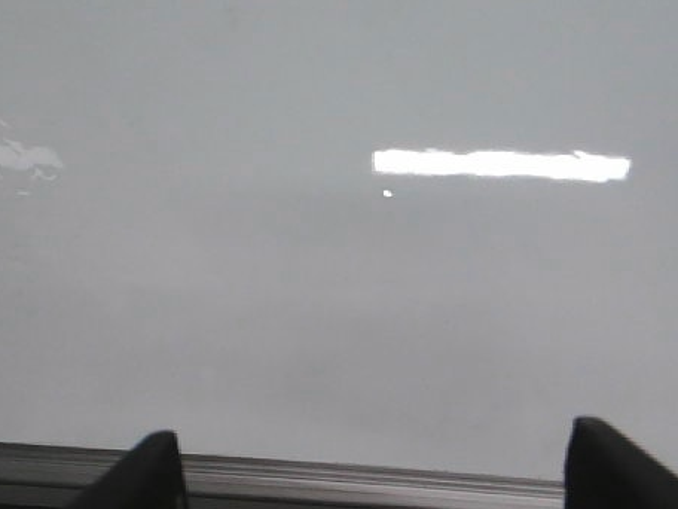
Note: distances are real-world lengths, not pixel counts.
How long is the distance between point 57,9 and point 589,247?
256 mm

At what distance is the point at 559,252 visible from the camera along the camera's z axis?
1.028 feet

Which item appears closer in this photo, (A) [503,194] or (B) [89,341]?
(A) [503,194]

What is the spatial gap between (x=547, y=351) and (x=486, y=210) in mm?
69

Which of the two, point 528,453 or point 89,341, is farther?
point 89,341

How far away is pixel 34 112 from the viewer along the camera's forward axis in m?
0.34

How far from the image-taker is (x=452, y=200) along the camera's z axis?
31.8 cm

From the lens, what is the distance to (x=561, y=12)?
303 millimetres

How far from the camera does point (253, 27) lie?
323mm

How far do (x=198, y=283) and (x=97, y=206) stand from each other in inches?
2.27

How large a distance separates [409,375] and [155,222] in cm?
13.5

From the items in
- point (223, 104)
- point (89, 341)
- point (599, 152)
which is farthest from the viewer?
point (89, 341)

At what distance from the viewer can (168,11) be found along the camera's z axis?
1.074 feet

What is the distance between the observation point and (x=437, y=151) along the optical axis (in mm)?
317

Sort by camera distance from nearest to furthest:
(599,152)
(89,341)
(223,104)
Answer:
1. (599,152)
2. (223,104)
3. (89,341)

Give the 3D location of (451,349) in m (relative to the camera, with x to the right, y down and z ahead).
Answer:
(0.051, 0.043, 0.325)

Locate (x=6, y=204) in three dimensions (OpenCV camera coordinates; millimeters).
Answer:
(-153, -23, 348)

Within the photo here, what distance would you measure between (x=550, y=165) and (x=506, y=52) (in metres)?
0.05

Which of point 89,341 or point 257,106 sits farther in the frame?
point 89,341

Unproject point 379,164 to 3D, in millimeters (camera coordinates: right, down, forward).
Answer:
(18, -40, 321)

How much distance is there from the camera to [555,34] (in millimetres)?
304

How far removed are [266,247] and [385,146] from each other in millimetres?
70

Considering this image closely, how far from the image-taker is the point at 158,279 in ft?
1.12
